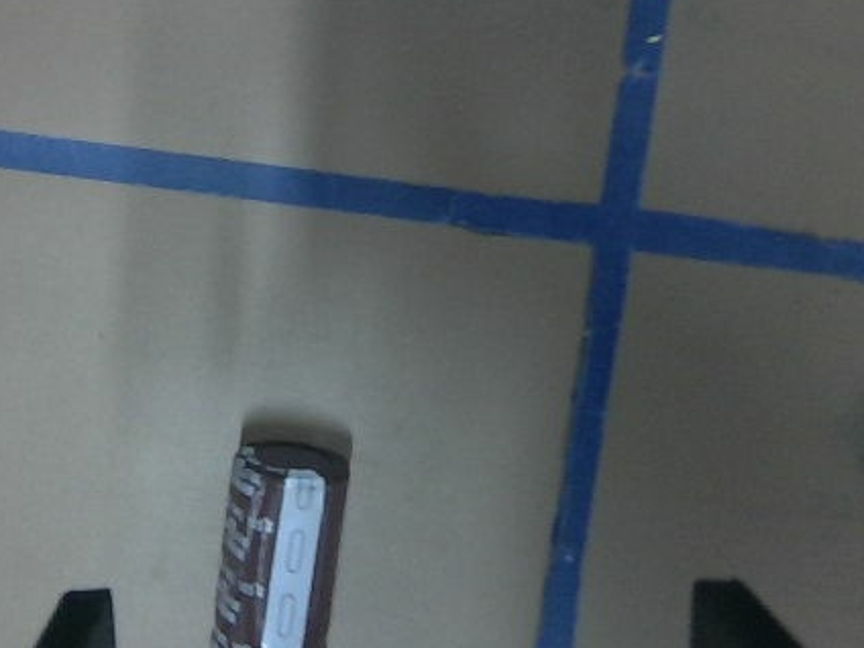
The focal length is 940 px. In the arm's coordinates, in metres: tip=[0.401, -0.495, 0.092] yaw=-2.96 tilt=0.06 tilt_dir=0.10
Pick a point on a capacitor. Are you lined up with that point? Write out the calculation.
Capacitor: at (286, 488)
Spot straight below the gripper: (387, 446)
Offset right in the image ≈ -0.025 m
Offset up in the image ≈ -0.002 m
Image right, in the arm's axes = (cos(yaw), sin(yaw)) = (cos(-2.96), sin(-2.96)) = (-0.984, -0.181)
Image up, in the arm's axes = (-sin(yaw), cos(yaw)) = (0.181, -0.984)
Move = offset right * image right + offset up * image up = -0.025 * (-0.984, -0.181) + (-0.002) * (0.181, -0.984) = (0.024, 0.006) m
New position = tip + move = (0.401, -0.495) + (0.024, 0.006) = (0.425, -0.489) m
Length of the move = sqrt(0.024^2 + 0.006^2) = 0.025 m
Lined up (within 0.02 m)? 0.025 >= 0.02, so no
